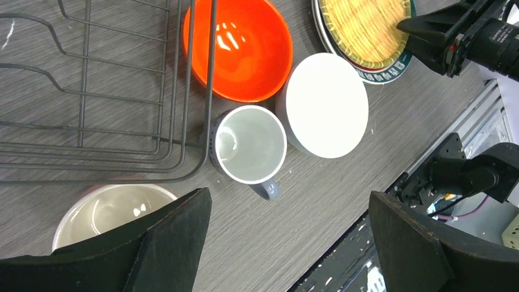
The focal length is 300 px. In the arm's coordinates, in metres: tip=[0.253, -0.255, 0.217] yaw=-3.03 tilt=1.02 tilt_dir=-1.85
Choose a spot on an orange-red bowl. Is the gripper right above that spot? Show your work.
Orange-red bowl: at (253, 54)
Spot straight below the gripper: (190, 178)
Offset right in the picture: about 0.057 m
Offset up in the picture: about 0.133 m
Picture right, in the arm's axes = (cos(yaw), sin(yaw)) = (cos(-3.03), sin(-3.03)) = (-0.994, -0.111)
Picture up, in the arm's axes = (-sin(yaw), cos(yaw)) = (0.111, -0.994)
Move = offset right * picture right + offset up * picture up = 0.057 * (-0.994, -0.111) + 0.133 * (0.111, -0.994) = (-0.042, -0.139) m
New position = tip + move = (0.253, -0.255) + (-0.042, -0.139) = (0.211, -0.394) m
Length of the move = sqrt((-0.042)^2 + (-0.139)^2) = 0.145 m
Lined up (within 0.02 m)? 0.145 >= 0.02, so no
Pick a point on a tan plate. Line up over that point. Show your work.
Tan plate: at (364, 12)
Spot straight below the gripper: (190, 178)
Offset right in the picture: about 0.226 m
Offset up in the picture: about 0.228 m
Picture right, in the arm's axes = (cos(yaw), sin(yaw)) = (cos(-3.03), sin(-3.03)) = (-0.994, -0.111)
Picture up, in the arm's axes = (-sin(yaw), cos(yaw)) = (0.111, -0.994)
Move = offset right * picture right + offset up * picture up = 0.226 * (-0.994, -0.111) + 0.228 * (0.111, -0.994) = (-0.199, -0.252) m
New position = tip + move = (0.253, -0.255) + (-0.199, -0.252) = (0.054, -0.507) m
Length of the move = sqrt((-0.199)^2 + (-0.252)^2) = 0.321 m
Lined up to begin with (within 0.02 m)? 0.321 >= 0.02, so no
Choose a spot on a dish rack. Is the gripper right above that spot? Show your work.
Dish rack: at (96, 141)
Spot straight below the gripper: (190, 178)
Offset right in the picture: about -0.086 m
Offset up in the picture: about 0.035 m
Picture right, in the arm's axes = (cos(yaw), sin(yaw)) = (cos(-3.03), sin(-3.03)) = (-0.994, -0.111)
Picture up, in the arm's axes = (-sin(yaw), cos(yaw)) = (0.111, -0.994)
Move = offset right * picture right + offset up * picture up = -0.086 * (-0.994, -0.111) + 0.035 * (0.111, -0.994) = (0.089, -0.025) m
New position = tip + move = (0.253, -0.255) + (0.089, -0.025) = (0.342, -0.280) m
Length of the move = sqrt(0.089^2 + (-0.025)^2) = 0.092 m
Lined up (within 0.02 m)? 0.092 >= 0.02, so no
